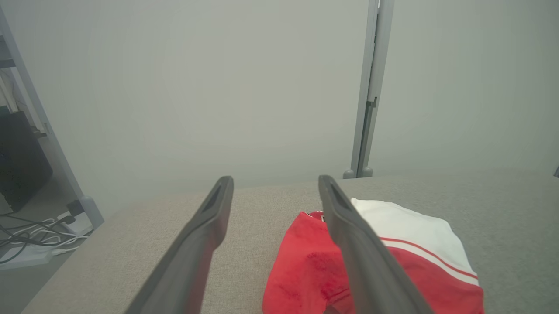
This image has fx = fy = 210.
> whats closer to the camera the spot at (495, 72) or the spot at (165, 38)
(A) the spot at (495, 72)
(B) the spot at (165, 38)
B
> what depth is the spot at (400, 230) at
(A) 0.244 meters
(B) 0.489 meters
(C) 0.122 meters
A
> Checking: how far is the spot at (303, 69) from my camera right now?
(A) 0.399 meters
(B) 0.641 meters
B
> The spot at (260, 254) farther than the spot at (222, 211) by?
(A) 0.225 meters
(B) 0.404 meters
A
